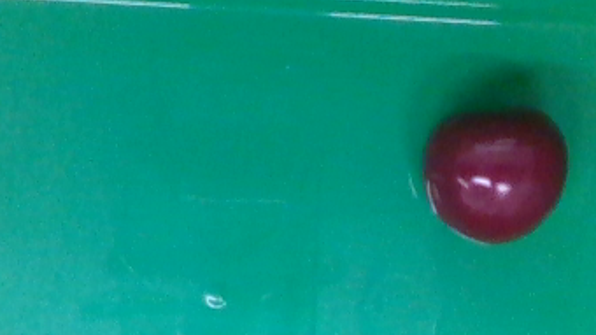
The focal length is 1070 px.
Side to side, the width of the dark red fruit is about 4.9 cm.
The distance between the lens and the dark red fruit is 38.4 cm.
